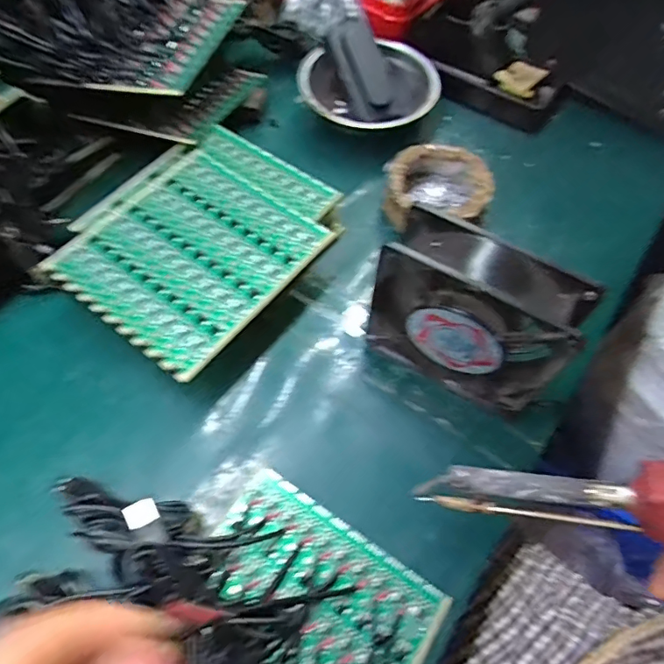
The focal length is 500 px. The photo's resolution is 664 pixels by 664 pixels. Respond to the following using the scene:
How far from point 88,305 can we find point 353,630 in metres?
0.265

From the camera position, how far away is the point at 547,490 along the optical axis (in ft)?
0.777

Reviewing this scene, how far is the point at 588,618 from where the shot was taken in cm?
39.4

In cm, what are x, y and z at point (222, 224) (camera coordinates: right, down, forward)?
(-8.2, -8.1, 37.4)

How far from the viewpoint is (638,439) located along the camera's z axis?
80.8 centimetres

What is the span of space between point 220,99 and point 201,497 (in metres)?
0.347

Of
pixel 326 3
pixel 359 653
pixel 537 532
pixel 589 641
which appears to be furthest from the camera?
pixel 537 532

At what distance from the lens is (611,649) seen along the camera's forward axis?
14.73 inches

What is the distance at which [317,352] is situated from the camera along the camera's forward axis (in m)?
0.370

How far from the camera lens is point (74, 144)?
43.7 cm

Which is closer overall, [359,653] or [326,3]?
[359,653]

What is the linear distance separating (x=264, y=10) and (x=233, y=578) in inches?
21.73

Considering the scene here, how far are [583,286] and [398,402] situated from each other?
0.479 feet

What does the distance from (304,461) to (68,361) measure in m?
0.186

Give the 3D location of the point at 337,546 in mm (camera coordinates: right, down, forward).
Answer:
(4, 133, 309)

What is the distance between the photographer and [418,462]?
335 millimetres

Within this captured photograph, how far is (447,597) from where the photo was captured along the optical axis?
29.6 cm

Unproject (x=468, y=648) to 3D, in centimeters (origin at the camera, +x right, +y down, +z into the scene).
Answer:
(10.5, 24.3, 38.1)

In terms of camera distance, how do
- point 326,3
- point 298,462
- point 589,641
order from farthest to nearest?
point 326,3
point 589,641
point 298,462

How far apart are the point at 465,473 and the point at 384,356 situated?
13.1 cm

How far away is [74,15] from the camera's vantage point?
1.276ft

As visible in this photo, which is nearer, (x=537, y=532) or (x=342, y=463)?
(x=342, y=463)

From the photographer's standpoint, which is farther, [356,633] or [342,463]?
[342,463]
